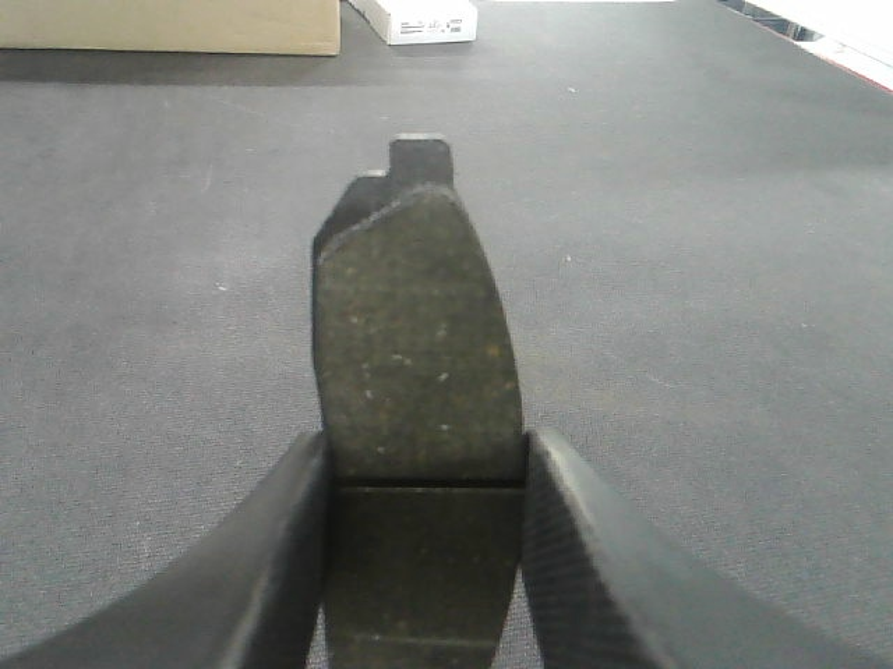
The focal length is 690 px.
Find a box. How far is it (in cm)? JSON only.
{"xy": [401, 21], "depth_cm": 99.1}
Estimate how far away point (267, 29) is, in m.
0.914
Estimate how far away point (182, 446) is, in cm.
39.1
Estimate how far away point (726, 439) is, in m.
0.418
